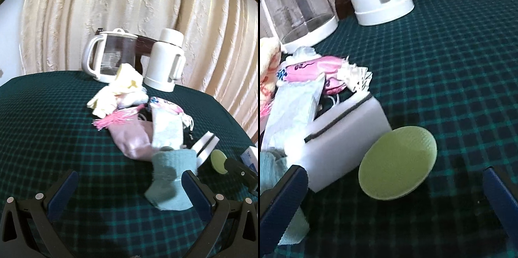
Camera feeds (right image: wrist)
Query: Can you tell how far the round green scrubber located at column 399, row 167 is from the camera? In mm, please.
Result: 140 millimetres.
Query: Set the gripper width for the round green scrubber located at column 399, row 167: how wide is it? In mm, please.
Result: 63 millimetres.
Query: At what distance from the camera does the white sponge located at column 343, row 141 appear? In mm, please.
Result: 152 millimetres.
